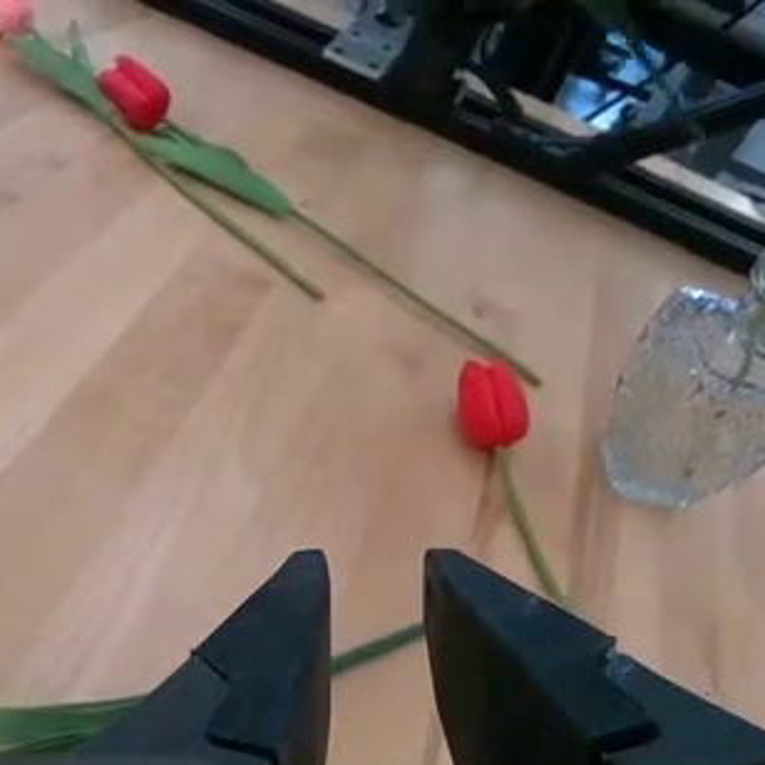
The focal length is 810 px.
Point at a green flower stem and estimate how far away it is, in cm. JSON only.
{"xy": [428, 309], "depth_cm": 47.8}
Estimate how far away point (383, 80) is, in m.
0.64
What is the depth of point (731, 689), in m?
0.35
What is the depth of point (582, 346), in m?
0.50
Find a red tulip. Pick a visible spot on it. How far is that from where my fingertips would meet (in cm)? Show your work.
Where the fingertips would meet: pixel (369, 596), depth ≈ 11.0 cm
Red tulip: pixel (135, 90), depth ≈ 49.9 cm
Ahead = object depth − fingertip depth = 49.9 − 11.0 = 38.9 cm
Right of the fingertips ≈ -10.9 cm
Down from the fingertips ≈ -24.7 cm
Distance = √(ahead² + right² + down²) = √(38.9² + (-10.9)² + (-24.7)²) = 47.4 cm
